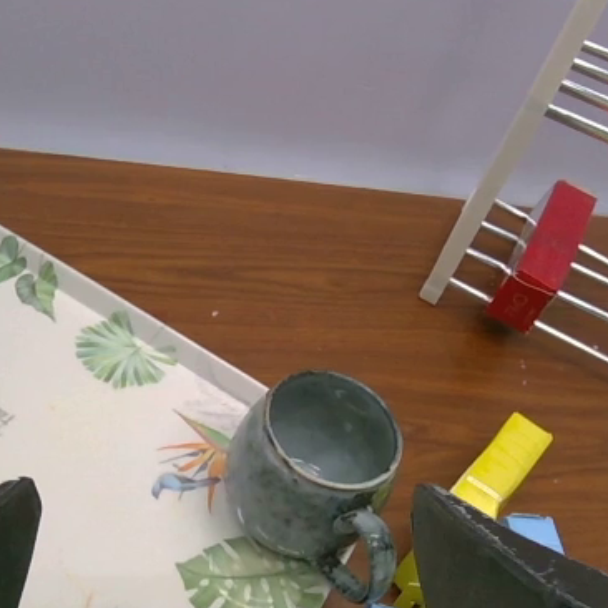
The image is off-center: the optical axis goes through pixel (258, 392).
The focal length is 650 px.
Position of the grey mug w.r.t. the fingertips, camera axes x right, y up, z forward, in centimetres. (4.6, -1.4, 26.8)
